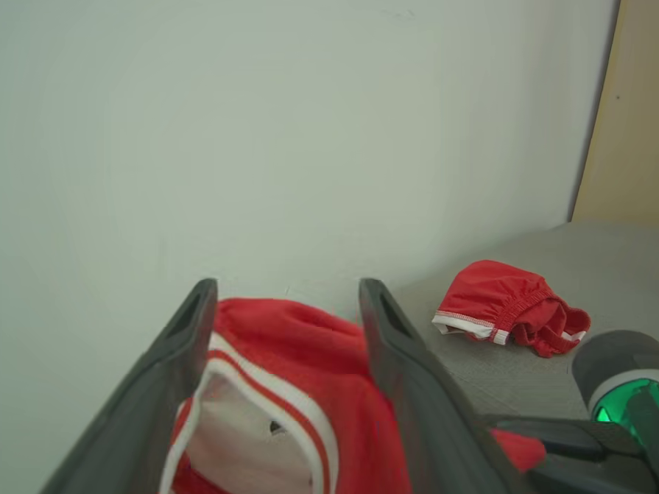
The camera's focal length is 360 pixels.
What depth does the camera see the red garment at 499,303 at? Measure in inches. 18.9 in
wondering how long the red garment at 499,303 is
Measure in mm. 198 mm
